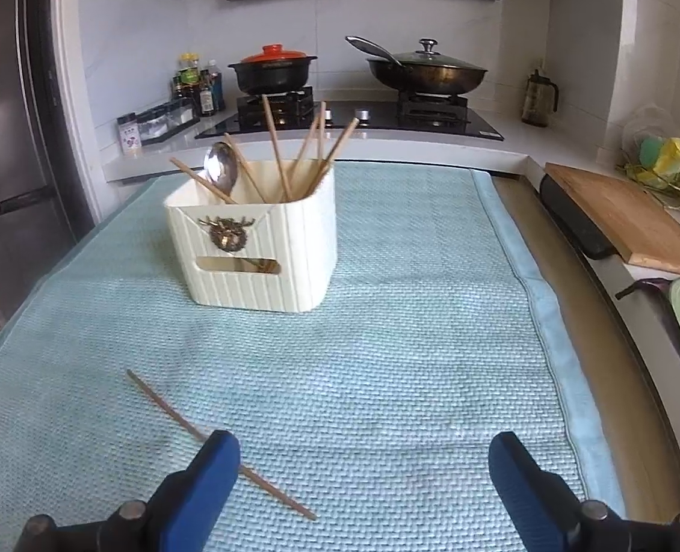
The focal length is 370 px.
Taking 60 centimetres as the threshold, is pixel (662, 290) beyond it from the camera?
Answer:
No
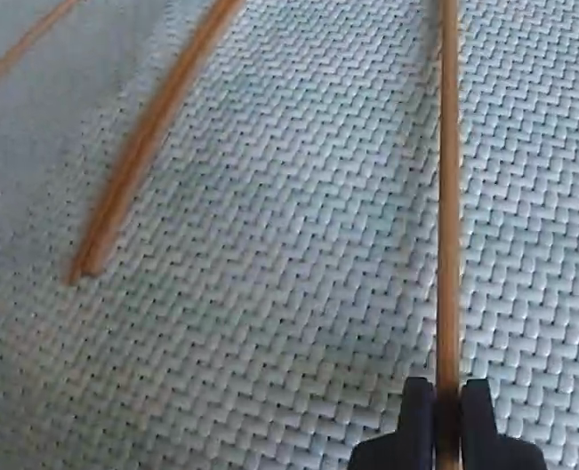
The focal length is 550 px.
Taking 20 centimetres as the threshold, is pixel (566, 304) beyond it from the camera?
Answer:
No
